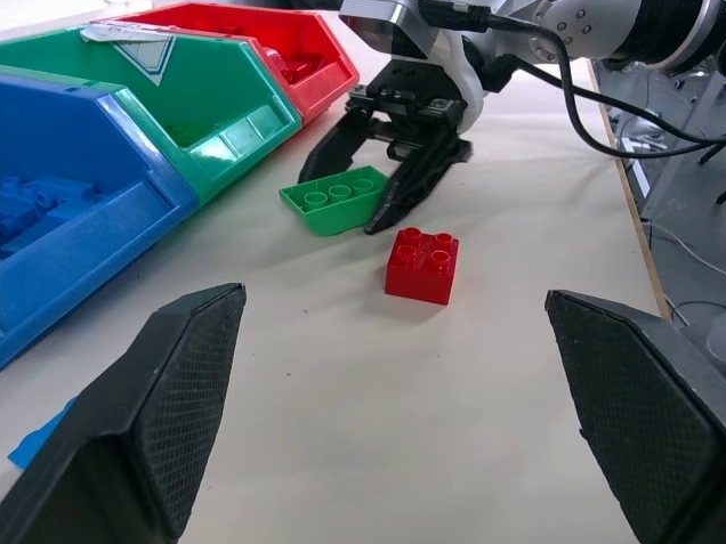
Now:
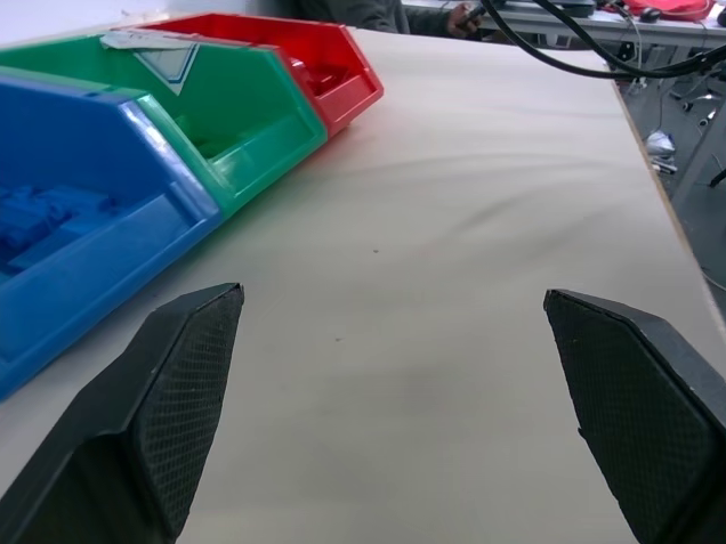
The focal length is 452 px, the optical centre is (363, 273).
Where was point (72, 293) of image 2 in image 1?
[59, 273]
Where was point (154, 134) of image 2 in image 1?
[131, 125]
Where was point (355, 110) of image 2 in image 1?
[330, 96]
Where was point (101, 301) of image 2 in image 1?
[85, 280]
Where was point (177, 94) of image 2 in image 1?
[157, 84]
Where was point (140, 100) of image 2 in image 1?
[118, 94]
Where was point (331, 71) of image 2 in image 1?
[307, 59]
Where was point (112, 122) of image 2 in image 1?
[91, 115]
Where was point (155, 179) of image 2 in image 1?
[134, 168]
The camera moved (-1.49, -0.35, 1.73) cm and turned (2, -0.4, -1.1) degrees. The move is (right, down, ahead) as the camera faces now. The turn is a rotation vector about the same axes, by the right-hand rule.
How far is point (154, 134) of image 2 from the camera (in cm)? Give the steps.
Same point in image 1: (131, 125)
Lens distortion: small
With the camera's turn undone = (131, 125) rotated by (-2, 0.4, 1.1) degrees = (140, 138)
Parallax in x = 140 − 154 = -14 px
Pixels from centre = 140 − 363 = -223 px
Depth = (focal length × move right − pixels from centre × move ahead) / parallax = (452 × (-1.49) − (-223) × 1.73) / (-14) = (-673.48 − (-385.79)) / (-14) = -287.69 / (-14) = 20.5 cm
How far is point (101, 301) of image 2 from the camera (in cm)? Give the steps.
Same point in image 1: (85, 280)
Lens distortion: small
With the camera's turn undone = (85, 280) rotated by (-2, 0.4, 1.1) degrees = (89, 290)
Parallax in x = 89 − 101 = -12 px
Pixels from centre = 89 − 363 = -274 px
Depth = (focal length × move right − pixels from centre × move ahead) / parallax = (452 × (-1.49) − (-274) × 1.73) / (-12) = (-673.48 − (-474.02)) / (-12) = -199.46 / (-12) = 16.6 cm
